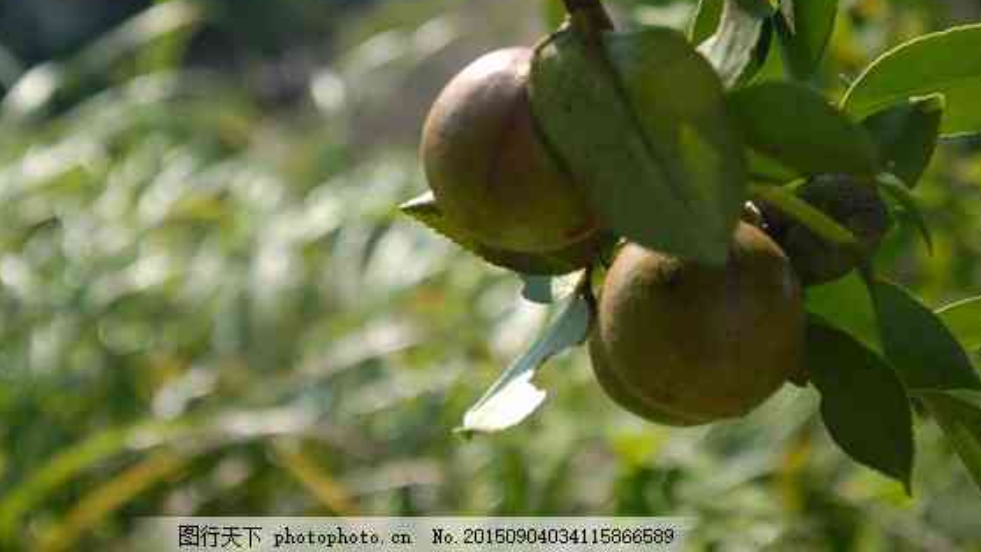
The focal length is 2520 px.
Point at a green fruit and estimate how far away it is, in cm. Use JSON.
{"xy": [698, 331], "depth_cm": 41.7}
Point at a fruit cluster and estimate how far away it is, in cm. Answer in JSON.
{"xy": [642, 290], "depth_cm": 42.6}
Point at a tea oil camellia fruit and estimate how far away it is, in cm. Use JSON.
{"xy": [501, 164], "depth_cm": 41.8}
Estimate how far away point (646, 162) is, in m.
0.391
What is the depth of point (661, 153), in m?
0.392
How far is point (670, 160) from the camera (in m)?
0.391
